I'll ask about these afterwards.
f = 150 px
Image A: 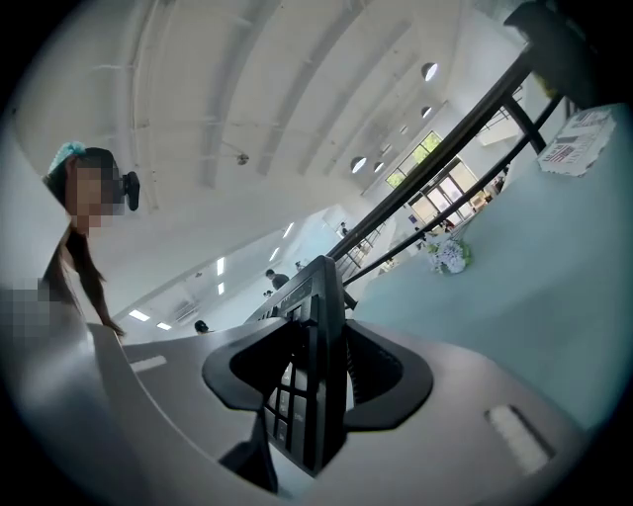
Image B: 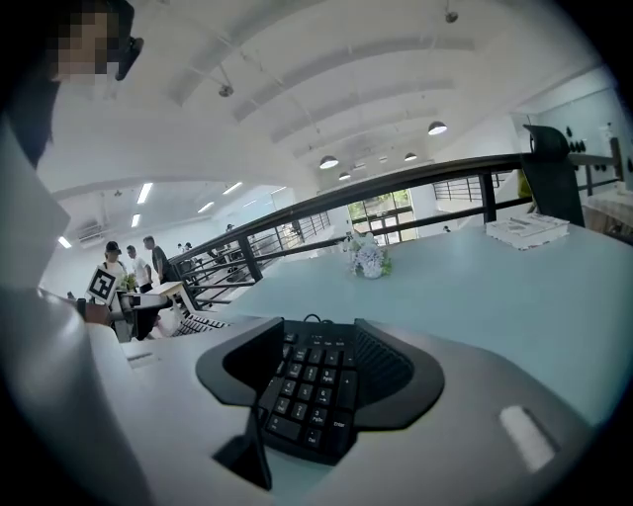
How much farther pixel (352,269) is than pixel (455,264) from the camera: 13.5 cm.
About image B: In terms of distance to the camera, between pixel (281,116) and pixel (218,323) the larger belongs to pixel (281,116).
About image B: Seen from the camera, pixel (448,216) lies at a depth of 53.9 cm.
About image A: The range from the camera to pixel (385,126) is 393.0 cm.
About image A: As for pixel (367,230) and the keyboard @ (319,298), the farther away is pixel (367,230).
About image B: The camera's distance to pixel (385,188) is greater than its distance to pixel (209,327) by 32.3 cm.
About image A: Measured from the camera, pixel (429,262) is 42.8 cm away.
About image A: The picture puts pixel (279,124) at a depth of 244.7 cm.
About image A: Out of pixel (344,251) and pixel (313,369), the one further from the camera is pixel (344,251).
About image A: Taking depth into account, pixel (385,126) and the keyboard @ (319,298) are 606.6 cm apart.
